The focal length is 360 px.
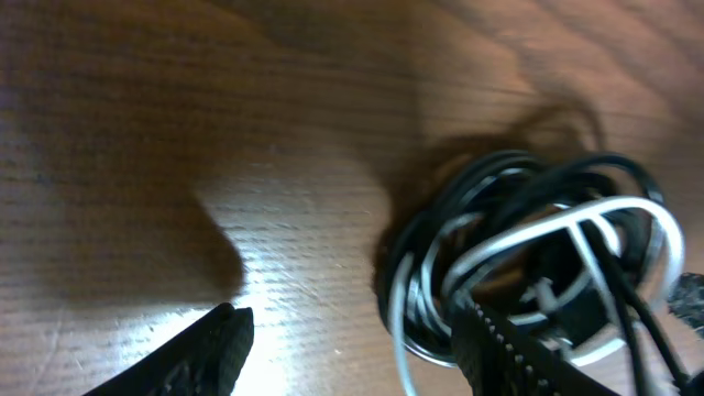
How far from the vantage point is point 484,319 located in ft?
0.284

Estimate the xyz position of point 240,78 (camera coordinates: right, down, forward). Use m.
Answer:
(-0.027, -0.028, 0.083)

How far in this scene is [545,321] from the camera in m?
0.140

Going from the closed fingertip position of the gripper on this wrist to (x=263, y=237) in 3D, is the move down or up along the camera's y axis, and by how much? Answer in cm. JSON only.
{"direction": "up", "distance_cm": 2.3}

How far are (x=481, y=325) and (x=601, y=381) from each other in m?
0.207

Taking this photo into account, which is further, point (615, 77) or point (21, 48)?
point (615, 77)

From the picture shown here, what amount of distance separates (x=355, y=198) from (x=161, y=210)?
52 mm

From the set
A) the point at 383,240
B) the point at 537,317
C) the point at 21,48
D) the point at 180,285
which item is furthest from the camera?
the point at 537,317

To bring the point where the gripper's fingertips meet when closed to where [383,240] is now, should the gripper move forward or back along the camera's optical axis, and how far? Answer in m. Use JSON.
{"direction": "forward", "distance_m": 0.021}

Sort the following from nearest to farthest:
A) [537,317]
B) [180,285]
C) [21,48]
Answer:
[21,48] → [180,285] → [537,317]

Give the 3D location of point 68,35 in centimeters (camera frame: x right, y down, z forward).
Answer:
(-5.5, -3.1, 6.8)

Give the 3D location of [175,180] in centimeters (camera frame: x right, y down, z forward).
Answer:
(-4.3, -0.4, 8.5)

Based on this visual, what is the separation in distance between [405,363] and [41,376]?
10.4 centimetres

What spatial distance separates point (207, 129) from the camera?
0.275 ft

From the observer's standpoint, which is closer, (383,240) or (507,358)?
(507,358)

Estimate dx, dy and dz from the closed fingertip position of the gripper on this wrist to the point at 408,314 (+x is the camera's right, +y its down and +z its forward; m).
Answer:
(0.019, 0.005, 0.023)

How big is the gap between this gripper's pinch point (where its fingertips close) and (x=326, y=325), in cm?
2.7

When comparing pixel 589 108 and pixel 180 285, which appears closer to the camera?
pixel 180 285

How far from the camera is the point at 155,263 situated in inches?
3.54

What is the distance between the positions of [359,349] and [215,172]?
0.083 meters

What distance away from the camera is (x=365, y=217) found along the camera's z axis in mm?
111

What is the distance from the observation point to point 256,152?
9.0 centimetres

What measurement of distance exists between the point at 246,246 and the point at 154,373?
42mm

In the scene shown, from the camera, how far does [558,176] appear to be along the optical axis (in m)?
0.115

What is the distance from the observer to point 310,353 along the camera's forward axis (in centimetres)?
12.1

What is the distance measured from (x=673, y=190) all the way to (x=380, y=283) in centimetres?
16.9

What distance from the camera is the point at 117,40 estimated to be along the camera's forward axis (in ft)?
0.234
